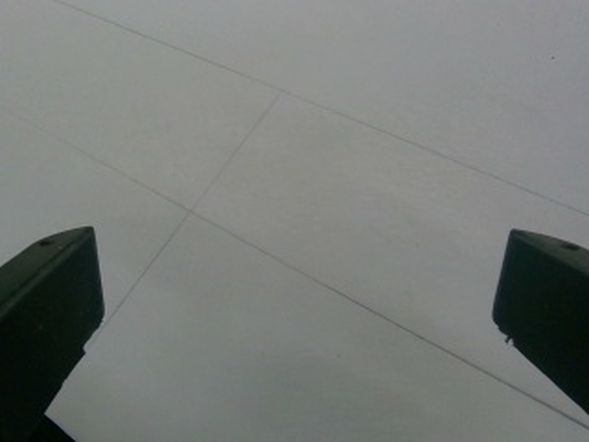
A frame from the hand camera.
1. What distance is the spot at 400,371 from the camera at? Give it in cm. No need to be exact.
about 17cm
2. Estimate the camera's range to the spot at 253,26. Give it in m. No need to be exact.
about 0.26m
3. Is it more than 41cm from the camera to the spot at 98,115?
nope
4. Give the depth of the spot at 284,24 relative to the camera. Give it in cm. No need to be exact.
about 26cm
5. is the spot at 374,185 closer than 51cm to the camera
yep
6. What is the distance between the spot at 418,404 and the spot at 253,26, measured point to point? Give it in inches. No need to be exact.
about 9in
